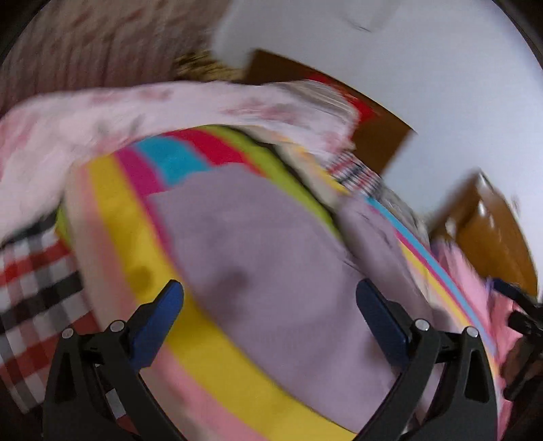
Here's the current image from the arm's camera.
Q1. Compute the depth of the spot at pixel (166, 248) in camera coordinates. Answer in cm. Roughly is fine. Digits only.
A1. 17

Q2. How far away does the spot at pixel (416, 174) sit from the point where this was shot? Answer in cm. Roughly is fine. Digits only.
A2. 127

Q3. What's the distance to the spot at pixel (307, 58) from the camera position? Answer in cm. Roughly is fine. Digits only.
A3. 130

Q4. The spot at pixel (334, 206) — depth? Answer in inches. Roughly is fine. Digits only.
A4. 13

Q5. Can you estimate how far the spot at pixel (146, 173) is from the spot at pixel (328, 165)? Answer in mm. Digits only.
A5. 946

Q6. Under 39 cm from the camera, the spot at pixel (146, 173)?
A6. yes

